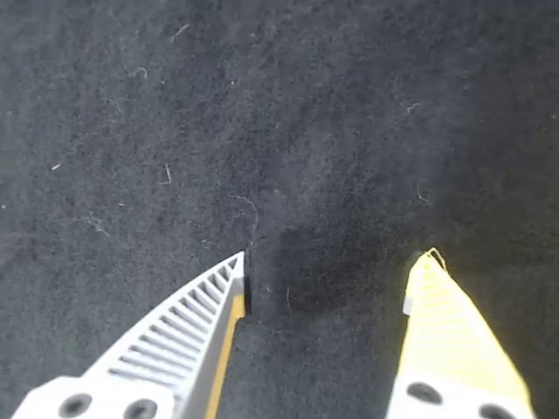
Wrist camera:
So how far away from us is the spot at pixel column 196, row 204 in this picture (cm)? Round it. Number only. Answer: 15
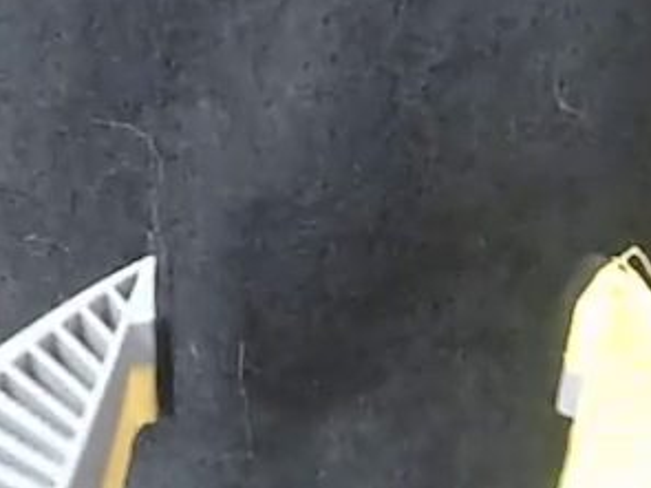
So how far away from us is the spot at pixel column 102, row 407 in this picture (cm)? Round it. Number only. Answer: 10
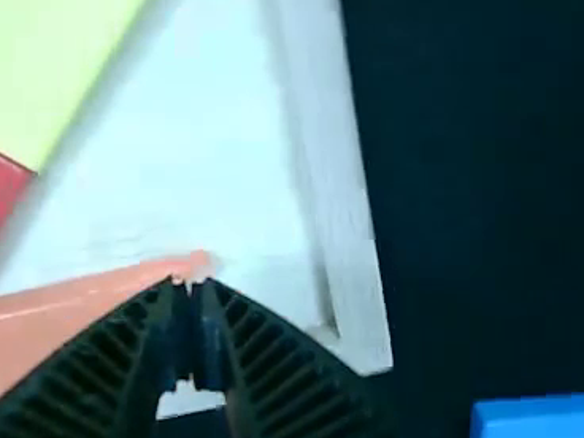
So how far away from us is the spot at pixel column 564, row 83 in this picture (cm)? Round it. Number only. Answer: 15
